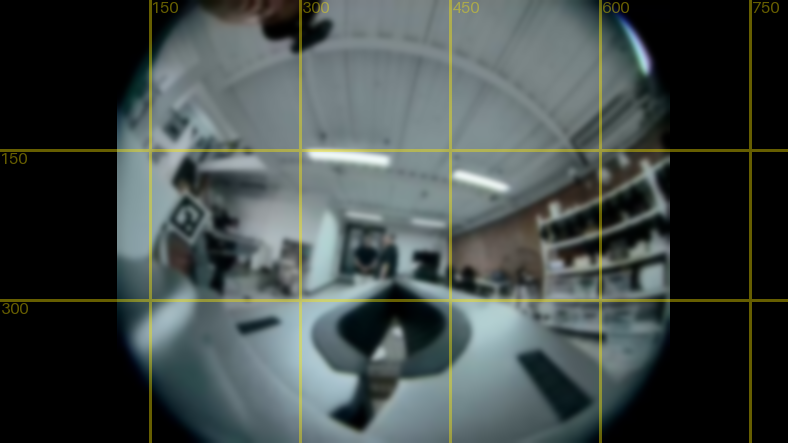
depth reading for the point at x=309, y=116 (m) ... 1.4
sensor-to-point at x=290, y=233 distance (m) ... 3.0
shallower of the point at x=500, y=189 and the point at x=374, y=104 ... point at x=374, y=104
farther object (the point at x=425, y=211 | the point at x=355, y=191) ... point at x=425, y=211
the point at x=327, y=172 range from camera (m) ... 2.4
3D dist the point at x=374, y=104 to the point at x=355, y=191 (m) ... 2.5
